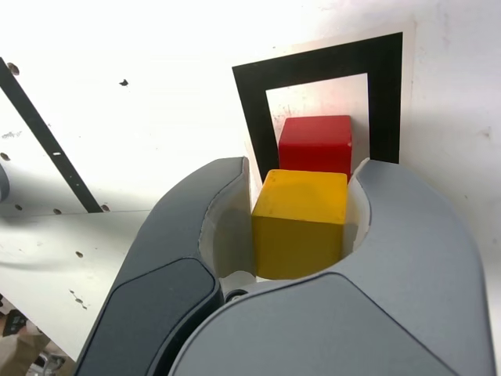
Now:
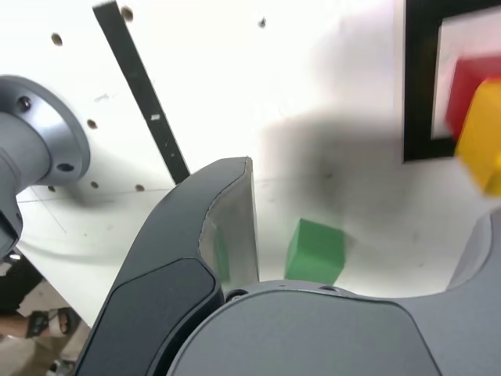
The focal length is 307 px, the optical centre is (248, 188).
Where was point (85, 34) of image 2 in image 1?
out of view
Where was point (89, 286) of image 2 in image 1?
[33, 294]
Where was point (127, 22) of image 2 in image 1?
[15, 75]
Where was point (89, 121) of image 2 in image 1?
[2, 154]
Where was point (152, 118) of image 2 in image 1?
[54, 155]
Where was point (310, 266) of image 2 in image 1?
hidden
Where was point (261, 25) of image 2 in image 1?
[124, 84]
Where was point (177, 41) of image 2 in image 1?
[60, 94]
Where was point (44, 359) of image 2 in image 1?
[27, 354]
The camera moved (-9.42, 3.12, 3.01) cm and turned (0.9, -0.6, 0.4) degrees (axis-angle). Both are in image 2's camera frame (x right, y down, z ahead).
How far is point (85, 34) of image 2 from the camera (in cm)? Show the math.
Match in image 1: out of view, so can't triangulate
Depth ≈ 21.5 cm
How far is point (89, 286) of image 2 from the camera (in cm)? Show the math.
Match in image 1: (33, 294)
Lens distortion: small
Corrected for the turn = (33, 294) rotated by (-0.9, 0.6, -0.4) degrees = (37, 300)
Shift in x = 37 − 89 = -52 px
Pixels from centre = 37 − 248 = -211 px
Depth = (focal length × move right − pixels from centre × move ahead) / shift = (307 × (-9.42) − (-211) × 3.01) / (-52) = (-2891.94 − (-635.11)) / (-52) = -2256.83 / (-52) = 43.4 cm
